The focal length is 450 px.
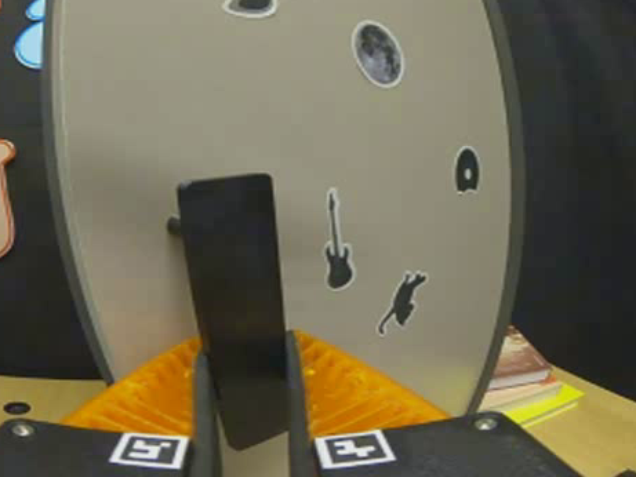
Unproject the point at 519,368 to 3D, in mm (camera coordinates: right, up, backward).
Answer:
(304, -229, -583)

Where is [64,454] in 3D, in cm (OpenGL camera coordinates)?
(-4.7, -5.3, -6.8)

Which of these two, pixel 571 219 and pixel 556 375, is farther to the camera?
pixel 571 219

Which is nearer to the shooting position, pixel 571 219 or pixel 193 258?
pixel 193 258

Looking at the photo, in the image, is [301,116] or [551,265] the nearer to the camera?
[301,116]

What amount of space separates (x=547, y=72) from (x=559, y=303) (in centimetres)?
70.3

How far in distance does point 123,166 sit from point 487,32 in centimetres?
29.8

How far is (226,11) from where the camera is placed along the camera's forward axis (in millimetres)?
146

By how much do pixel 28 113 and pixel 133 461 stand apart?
0.775 metres

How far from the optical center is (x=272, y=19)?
0.160 metres

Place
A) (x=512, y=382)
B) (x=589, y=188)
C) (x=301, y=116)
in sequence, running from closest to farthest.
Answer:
(x=301, y=116), (x=512, y=382), (x=589, y=188)

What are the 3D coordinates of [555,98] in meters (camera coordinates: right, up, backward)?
(0.644, 0.379, -0.981)

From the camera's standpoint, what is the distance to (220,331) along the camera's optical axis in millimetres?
143

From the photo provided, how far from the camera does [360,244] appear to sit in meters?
0.204

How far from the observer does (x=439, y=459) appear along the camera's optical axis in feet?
0.242

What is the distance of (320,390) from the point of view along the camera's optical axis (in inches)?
4.61

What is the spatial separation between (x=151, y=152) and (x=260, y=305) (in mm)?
70

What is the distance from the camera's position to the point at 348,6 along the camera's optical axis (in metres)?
0.188

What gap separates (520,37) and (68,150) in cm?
115.1

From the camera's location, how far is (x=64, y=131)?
110mm

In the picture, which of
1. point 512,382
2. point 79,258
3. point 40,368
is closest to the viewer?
point 79,258

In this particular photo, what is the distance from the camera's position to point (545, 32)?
948 mm

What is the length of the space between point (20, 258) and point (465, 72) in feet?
2.570
